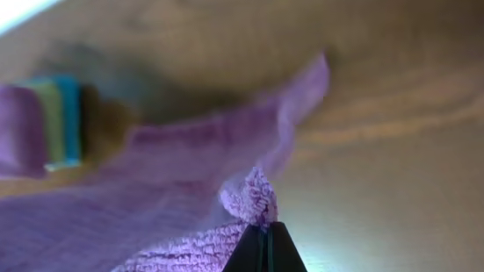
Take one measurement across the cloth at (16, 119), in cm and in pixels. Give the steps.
Real size: about 11.7 cm
Opposite edges: (16, 87), (16, 177)
Apparent size = 177 - 87 = 90 px
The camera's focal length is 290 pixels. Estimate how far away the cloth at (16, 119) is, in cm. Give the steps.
Distance = focal length * real size / apparent size = 290 * 11.7 / 90 = 37.7 cm
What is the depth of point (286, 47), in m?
0.328
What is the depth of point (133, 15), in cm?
42.1
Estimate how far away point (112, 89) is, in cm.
42.9
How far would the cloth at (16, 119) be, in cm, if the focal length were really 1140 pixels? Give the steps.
Distance = focal length * real size / apparent size = 1140 * 11.7 / 90 = 148.2 cm
